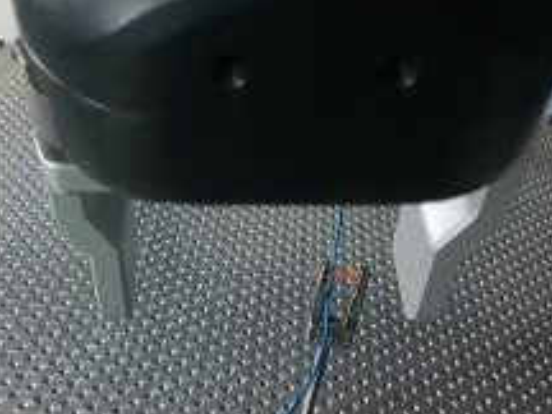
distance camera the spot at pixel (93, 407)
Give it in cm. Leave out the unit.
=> 57.0
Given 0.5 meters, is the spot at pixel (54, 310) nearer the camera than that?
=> No
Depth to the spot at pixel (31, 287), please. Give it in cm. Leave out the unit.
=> 67.2
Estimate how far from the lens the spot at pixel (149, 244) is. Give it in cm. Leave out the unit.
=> 75.0
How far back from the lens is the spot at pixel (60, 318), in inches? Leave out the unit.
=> 25.4
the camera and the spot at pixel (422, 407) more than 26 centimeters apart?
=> Yes
